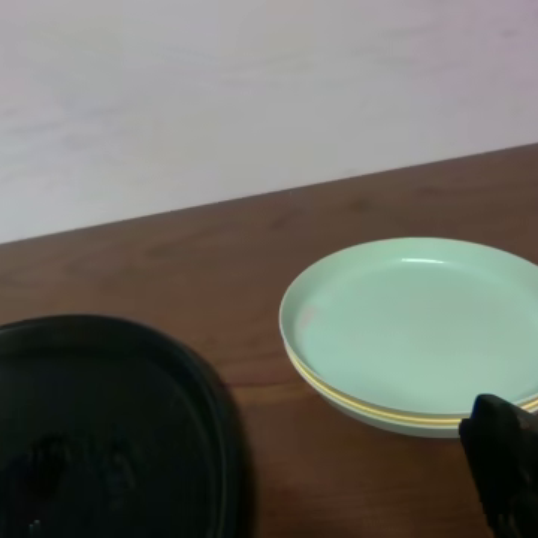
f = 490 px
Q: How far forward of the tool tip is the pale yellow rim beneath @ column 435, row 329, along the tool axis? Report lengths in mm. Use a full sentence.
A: The axial distance from the jaws to the pale yellow rim beneath @ column 435, row 329 is 215 millimeters.
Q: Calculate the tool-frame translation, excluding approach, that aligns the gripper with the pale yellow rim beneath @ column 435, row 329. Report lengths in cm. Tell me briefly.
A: Go 15.2 centimeters right and 10.7 centimeters down.
